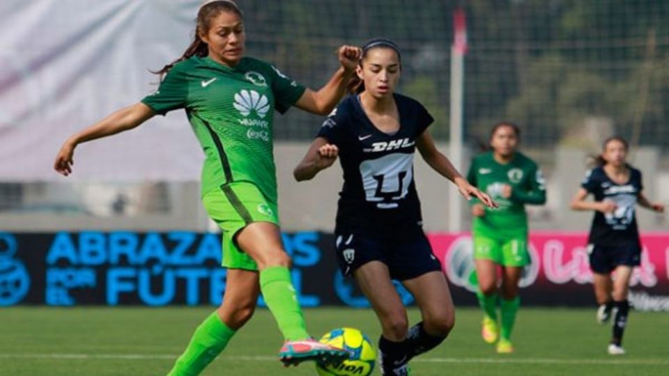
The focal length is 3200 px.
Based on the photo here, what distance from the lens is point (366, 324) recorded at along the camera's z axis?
33969mm

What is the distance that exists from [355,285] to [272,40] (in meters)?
6.94

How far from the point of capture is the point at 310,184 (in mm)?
50062

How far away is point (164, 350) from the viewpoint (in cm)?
2655

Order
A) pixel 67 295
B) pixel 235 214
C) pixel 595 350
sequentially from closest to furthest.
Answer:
pixel 235 214 < pixel 595 350 < pixel 67 295

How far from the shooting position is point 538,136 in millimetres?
60125

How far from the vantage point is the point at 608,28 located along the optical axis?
5209 centimetres

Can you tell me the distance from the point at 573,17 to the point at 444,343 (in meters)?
25.6

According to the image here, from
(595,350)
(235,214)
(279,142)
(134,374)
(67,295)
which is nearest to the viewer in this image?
(235,214)

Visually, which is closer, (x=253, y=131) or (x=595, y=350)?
(x=253, y=131)

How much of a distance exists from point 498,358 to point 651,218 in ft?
140

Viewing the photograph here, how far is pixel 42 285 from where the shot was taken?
131 feet

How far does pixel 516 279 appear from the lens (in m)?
28.9

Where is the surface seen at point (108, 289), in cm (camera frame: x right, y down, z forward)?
(-283, 127, 4009)

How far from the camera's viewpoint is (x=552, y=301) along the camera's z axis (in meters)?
41.7

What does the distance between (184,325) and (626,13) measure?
18991 millimetres

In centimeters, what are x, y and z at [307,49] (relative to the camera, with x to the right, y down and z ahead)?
(-41, -213, 4909)

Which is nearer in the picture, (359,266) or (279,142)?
(359,266)

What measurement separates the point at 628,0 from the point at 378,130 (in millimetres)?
33372

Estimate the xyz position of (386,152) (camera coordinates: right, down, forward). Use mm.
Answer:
(289, -196, 17828)

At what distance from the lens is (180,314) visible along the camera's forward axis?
3756 cm

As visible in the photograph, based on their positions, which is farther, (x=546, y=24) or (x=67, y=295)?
(x=546, y=24)

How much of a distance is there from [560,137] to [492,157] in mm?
37714
